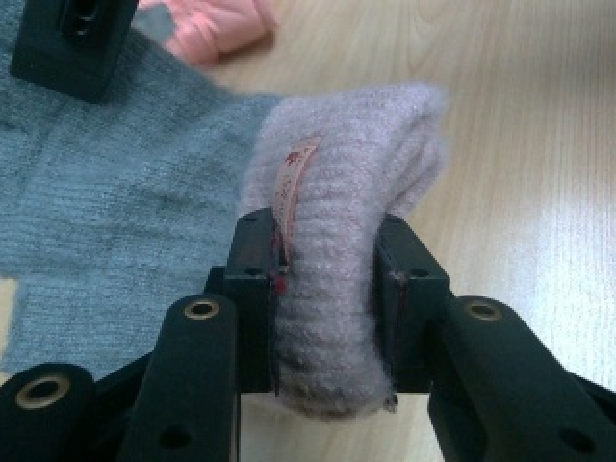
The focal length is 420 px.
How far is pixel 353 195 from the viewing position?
0.091 metres

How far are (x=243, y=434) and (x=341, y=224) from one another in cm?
12.4

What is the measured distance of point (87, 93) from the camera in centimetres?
9.5

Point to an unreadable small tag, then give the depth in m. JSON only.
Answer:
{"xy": [295, 181], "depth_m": 0.097}

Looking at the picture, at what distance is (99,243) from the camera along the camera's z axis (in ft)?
0.364

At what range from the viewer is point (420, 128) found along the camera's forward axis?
113mm

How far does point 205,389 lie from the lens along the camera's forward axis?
0.052 meters

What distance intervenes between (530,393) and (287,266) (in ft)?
0.167

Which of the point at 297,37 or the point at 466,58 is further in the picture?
the point at 297,37

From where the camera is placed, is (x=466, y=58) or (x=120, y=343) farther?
(x=466, y=58)

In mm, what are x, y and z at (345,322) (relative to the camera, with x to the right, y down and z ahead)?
(7, 18, 84)

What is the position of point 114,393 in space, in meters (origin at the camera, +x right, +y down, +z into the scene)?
(-0.029, 0.025, 0.061)

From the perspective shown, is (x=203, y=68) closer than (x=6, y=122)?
No

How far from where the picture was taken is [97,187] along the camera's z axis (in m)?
0.113

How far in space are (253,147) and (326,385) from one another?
79mm

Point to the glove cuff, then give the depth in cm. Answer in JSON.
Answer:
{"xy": [353, 222], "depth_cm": 9.0}

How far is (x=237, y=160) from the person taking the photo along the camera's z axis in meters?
0.130

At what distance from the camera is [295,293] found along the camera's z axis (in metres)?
0.089

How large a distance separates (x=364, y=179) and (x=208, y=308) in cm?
4.5
